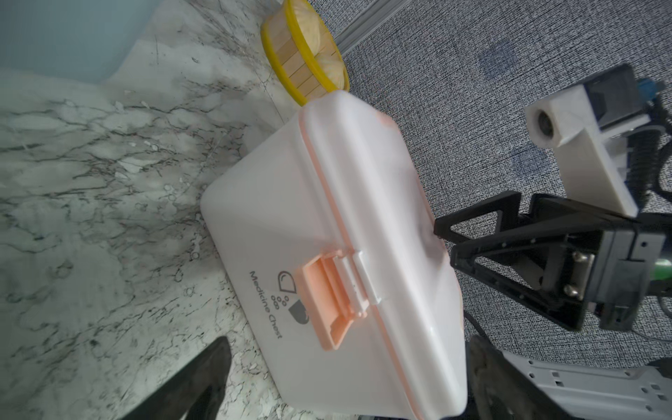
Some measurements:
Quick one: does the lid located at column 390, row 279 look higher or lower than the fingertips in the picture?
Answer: Higher.
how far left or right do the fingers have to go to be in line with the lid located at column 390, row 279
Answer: Right by 27 mm.
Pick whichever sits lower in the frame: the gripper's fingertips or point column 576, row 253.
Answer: The gripper's fingertips.
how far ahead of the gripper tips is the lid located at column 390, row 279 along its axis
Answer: Approx. 42 mm.
